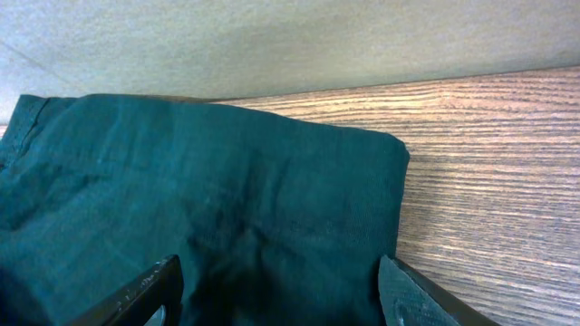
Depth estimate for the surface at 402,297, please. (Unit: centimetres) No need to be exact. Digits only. 8
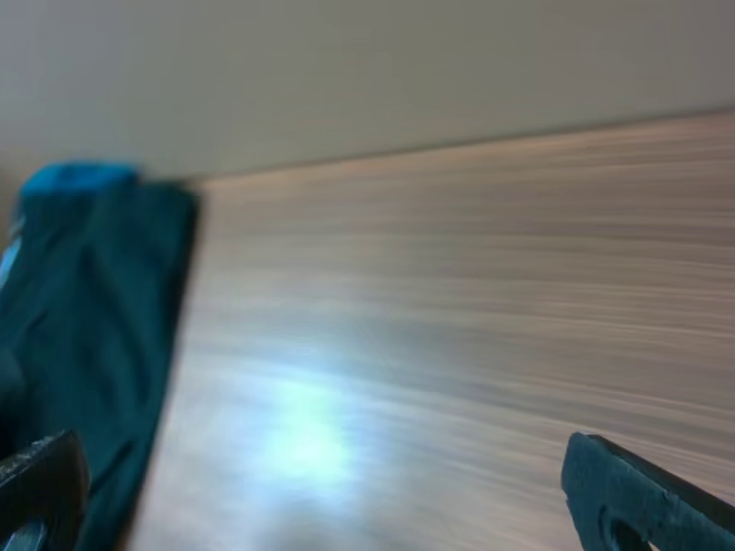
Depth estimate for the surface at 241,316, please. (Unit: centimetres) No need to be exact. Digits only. 48
